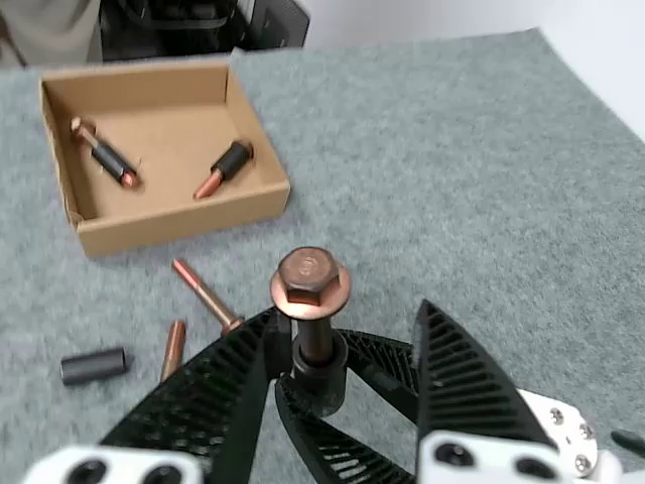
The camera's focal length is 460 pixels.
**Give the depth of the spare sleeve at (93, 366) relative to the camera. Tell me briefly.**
28 cm, roughly.

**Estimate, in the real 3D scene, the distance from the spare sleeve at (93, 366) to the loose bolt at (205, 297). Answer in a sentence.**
My estimate is 8 cm.

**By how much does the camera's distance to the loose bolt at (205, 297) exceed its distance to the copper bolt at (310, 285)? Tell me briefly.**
20 cm behind.

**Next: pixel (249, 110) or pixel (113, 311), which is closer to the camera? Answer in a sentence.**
Pixel (113, 311) is nearer the lens.

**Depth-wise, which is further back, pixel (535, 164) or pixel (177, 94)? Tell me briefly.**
Probably pixel (535, 164).

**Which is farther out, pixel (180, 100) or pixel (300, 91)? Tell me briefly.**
Probably pixel (300, 91).

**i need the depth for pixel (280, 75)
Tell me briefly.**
Maybe 47 cm.

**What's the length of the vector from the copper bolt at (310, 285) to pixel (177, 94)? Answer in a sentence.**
It comes to 33 cm.

